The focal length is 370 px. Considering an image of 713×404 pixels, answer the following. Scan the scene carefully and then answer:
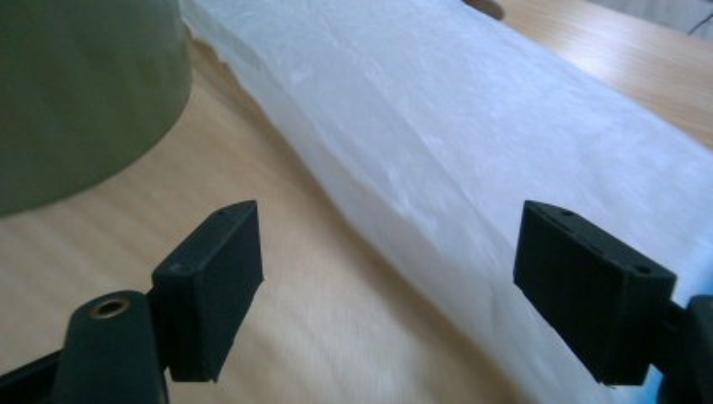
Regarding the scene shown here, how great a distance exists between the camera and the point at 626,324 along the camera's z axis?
0.066m

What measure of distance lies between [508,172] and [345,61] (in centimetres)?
12.1

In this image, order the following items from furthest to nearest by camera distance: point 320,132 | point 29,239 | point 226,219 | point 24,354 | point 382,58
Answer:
point 382,58 → point 320,132 → point 29,239 → point 24,354 → point 226,219

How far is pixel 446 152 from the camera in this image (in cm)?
19.3

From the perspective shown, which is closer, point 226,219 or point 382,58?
point 226,219

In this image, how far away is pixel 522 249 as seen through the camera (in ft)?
0.316

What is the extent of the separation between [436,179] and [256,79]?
0.120m

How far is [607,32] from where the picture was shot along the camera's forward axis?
28.7cm

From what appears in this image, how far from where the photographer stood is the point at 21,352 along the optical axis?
12.0 centimetres

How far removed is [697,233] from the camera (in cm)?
17.6

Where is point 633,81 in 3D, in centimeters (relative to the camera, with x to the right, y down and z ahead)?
(19.1, -8.2, 25.0)

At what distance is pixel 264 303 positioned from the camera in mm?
137

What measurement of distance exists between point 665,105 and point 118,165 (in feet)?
1.049

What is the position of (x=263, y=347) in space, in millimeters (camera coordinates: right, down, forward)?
(-33, 51, 128)

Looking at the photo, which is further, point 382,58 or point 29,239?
point 382,58

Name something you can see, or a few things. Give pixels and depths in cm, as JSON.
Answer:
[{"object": "white bag", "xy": [471, 127], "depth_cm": 20.6}]

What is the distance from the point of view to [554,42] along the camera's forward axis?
0.270 meters

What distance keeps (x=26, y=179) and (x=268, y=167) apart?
93 mm
